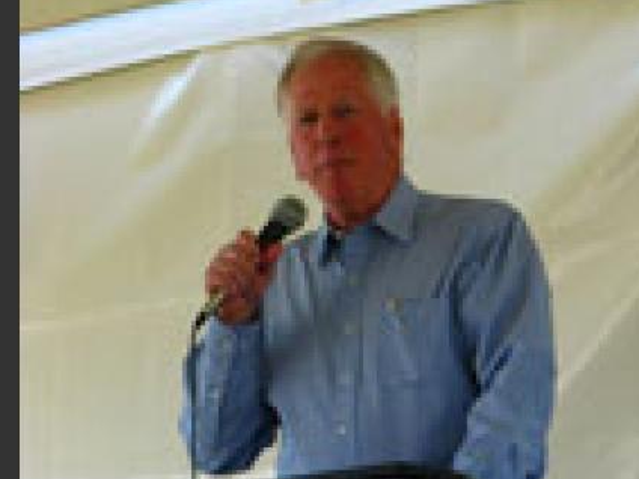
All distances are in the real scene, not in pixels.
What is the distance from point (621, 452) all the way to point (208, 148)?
154 centimetres

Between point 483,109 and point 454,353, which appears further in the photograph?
point 483,109

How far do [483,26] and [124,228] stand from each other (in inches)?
42.5

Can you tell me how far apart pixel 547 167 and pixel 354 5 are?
2.18ft

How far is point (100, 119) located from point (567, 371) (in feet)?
5.55

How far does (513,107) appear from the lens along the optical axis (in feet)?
26.3

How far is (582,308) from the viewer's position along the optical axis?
25.2 ft

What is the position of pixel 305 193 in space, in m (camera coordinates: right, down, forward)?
(-0.03, -0.10, 8.46)

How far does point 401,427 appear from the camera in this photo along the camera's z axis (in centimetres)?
615

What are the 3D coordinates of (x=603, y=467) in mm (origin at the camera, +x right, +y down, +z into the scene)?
(530, 426, 7503)

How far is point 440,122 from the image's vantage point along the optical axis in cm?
815

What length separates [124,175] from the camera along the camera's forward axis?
29.0ft

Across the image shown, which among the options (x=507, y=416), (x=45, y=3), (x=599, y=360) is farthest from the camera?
(x=45, y=3)

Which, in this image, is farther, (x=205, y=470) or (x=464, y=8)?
(x=464, y=8)

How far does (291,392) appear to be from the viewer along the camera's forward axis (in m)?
6.40

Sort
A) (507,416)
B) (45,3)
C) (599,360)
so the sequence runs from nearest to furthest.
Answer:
(507,416), (599,360), (45,3)

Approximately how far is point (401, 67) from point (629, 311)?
3.04ft

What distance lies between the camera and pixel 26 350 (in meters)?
8.88

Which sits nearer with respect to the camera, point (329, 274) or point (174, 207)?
point (329, 274)

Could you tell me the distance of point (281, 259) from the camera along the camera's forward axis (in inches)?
264

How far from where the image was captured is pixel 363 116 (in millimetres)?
6568

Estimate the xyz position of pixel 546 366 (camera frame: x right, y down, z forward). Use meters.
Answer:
(0.34, 0.19, 5.99)

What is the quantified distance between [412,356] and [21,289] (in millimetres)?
2821
